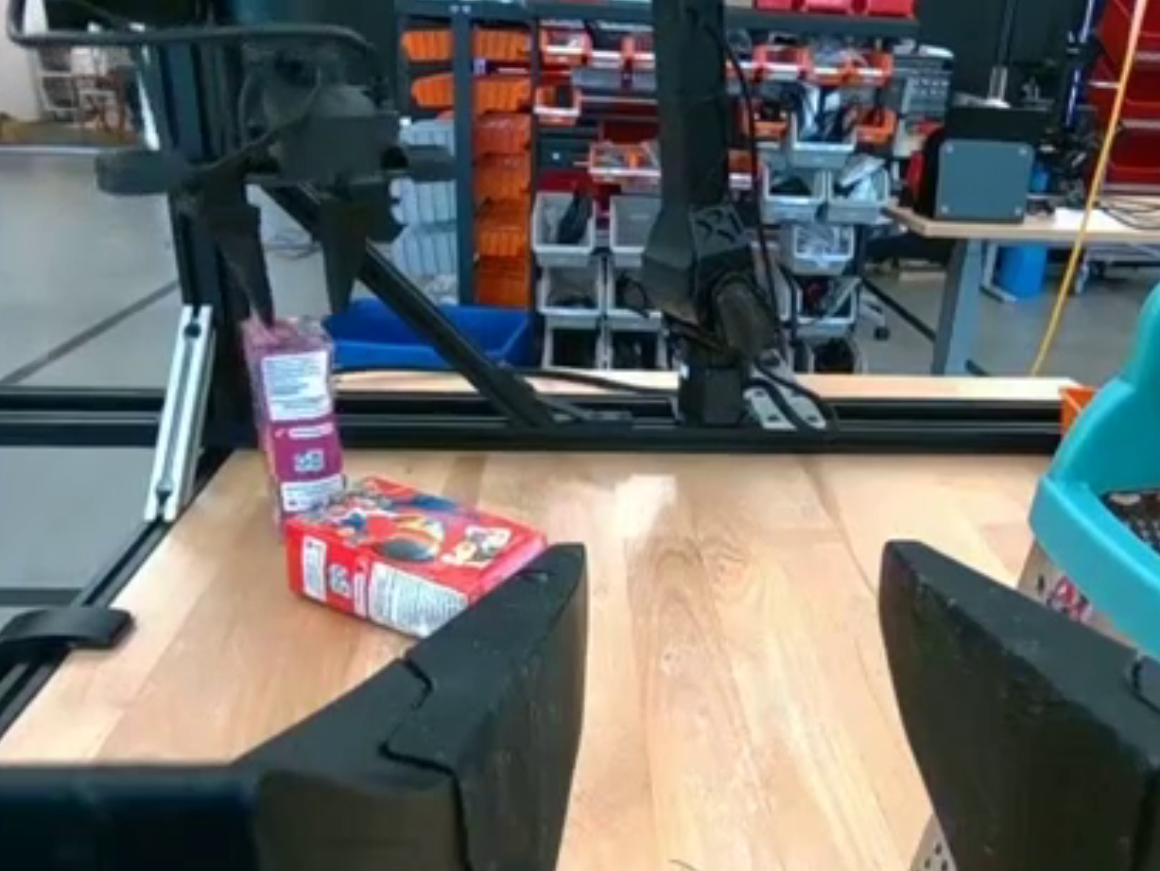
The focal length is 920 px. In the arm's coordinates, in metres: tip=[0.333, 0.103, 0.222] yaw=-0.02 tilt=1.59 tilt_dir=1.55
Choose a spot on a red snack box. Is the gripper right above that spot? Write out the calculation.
Red snack box: at (395, 557)
Spot straight below the gripper: below the picture
Gap right in the picture: about -0.137 m
Gap up in the picture: about 0.323 m
Picture right, in the arm's axes = (cos(yaw), sin(yaw)) = (cos(-0.02), sin(-0.02)) = (1.000, -0.020)
Picture up, in the arm's axes = (-sin(yaw), cos(yaw)) = (0.020, 1.000)
Move = gap right * picture right + gap up * picture up = -0.137 * (1.000, -0.020) + 0.323 * (0.020, 1.000) = (-0.131, 0.326) m
New position = tip + move = (0.333, 0.103) + (-0.131, 0.326) = (0.202, 0.429) m
Length of the move = sqrt((-0.131)^2 + 0.326^2) = 0.351 m
Lined up (within 0.02 m)? 0.351 >= 0.02, so no
